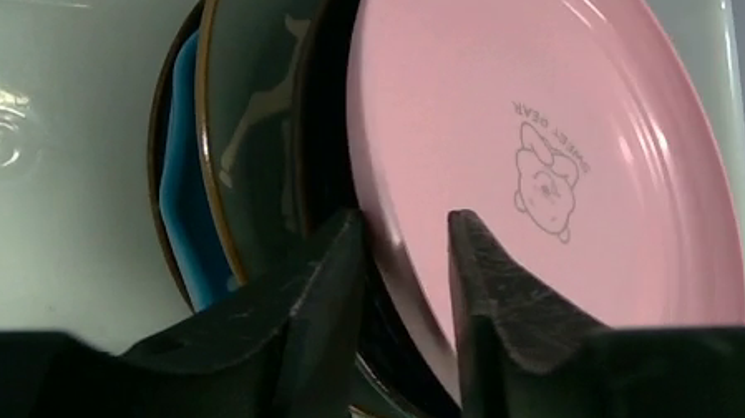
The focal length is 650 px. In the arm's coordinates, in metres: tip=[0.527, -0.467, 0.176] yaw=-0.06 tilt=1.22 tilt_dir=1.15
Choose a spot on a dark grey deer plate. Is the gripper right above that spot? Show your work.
Dark grey deer plate: at (267, 40)
Spot straight below the gripper: (404, 219)
Error right in the image ~ -0.016 m
Error up in the image ~ 0.049 m
Image right, in the arm's axes = (cos(yaw), sin(yaw)) = (cos(-0.06), sin(-0.06)) = (0.998, -0.060)
Image up, in the arm's axes = (-sin(yaw), cos(yaw)) = (0.060, 0.998)
Move = error right * image right + error up * image up = -0.016 * (0.998, -0.060) + 0.049 * (0.060, 0.998) = (-0.013, 0.050) m
Goal = tip + move = (0.527, -0.467) + (-0.013, 0.050) = (0.514, -0.417) m
Length of the move = sqrt((-0.013)**2 + 0.050**2) = 0.052 m
Lined up (within 0.02 m)? 0.052 >= 0.02, so no
